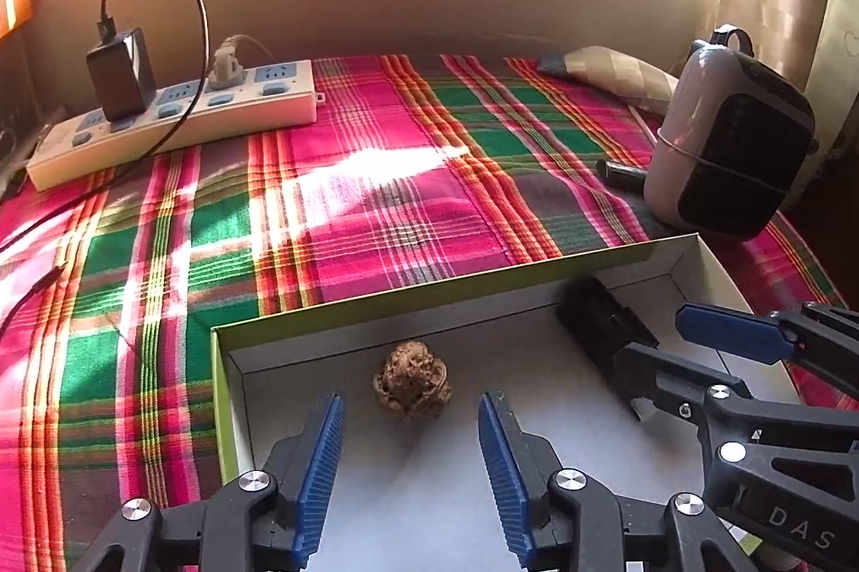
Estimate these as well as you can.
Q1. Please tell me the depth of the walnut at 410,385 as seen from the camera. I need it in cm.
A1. 13.2 centimetres.

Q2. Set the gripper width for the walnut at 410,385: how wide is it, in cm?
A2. 2.5 centimetres.

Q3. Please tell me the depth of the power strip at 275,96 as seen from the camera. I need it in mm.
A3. 252 millimetres.

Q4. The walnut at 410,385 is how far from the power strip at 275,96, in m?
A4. 0.230 metres.

